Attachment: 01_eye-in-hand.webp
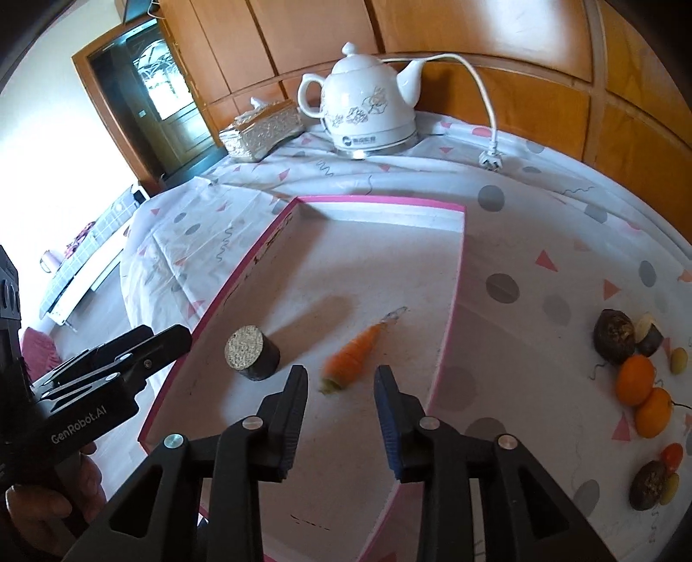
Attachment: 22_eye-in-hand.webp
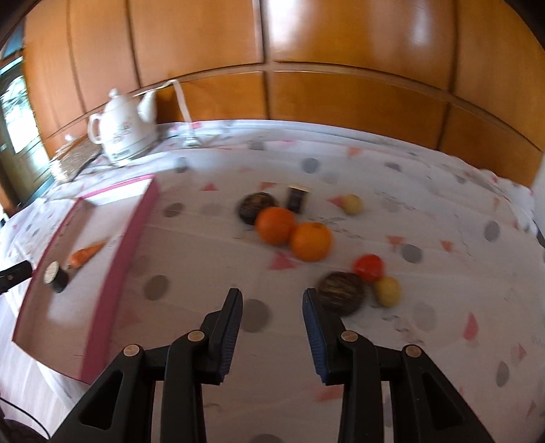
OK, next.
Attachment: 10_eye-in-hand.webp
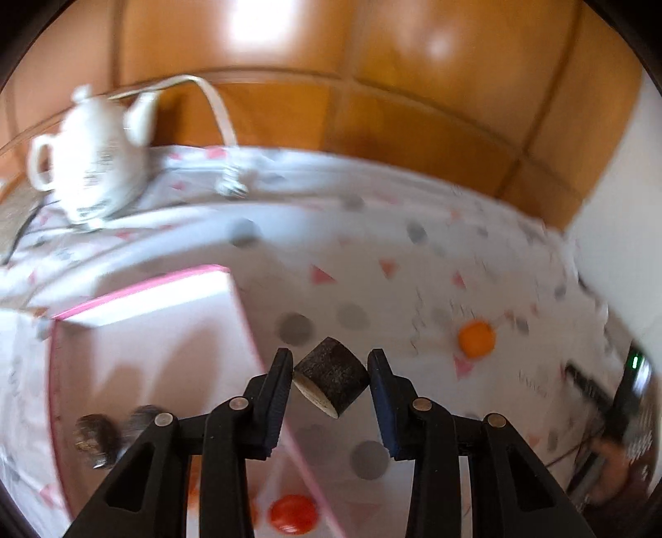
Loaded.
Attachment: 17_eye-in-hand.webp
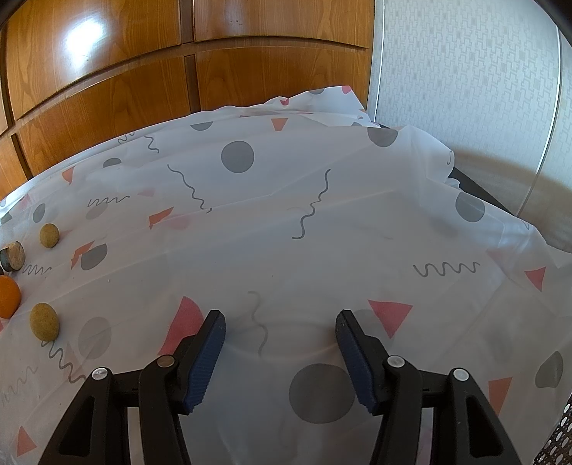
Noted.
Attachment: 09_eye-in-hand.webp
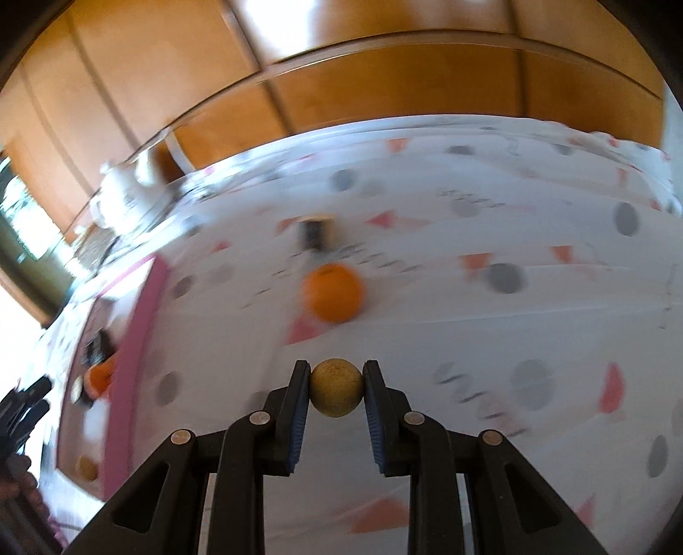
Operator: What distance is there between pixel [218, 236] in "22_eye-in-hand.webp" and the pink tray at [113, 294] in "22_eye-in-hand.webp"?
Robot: 5.2 inches
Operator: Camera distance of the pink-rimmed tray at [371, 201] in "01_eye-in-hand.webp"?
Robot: 9.7 inches
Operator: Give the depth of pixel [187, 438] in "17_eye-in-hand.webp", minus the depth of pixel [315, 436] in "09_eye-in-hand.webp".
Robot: -2.6 inches
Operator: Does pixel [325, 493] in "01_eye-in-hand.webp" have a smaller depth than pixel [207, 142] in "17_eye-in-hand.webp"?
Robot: Yep
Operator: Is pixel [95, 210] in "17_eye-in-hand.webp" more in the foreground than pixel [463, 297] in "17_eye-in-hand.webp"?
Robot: Nope
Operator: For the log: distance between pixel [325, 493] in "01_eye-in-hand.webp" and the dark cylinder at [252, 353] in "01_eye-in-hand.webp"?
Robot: 4.1 inches
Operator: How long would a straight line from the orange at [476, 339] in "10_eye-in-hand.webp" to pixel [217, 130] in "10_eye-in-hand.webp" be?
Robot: 17.4 inches
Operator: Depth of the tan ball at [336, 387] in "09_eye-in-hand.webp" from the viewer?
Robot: 4.0 inches
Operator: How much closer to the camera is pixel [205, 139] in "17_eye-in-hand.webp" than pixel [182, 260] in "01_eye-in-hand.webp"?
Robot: 2.6 inches
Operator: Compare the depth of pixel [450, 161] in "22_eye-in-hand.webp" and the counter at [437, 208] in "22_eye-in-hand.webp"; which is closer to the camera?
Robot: The counter at [437, 208] in "22_eye-in-hand.webp"
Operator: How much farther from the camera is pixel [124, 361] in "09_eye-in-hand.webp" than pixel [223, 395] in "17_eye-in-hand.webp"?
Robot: 3.7 inches
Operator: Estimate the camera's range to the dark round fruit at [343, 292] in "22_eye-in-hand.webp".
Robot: 6.4 inches
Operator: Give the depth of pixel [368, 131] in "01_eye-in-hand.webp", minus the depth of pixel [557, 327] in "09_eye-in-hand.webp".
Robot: 8.3 inches
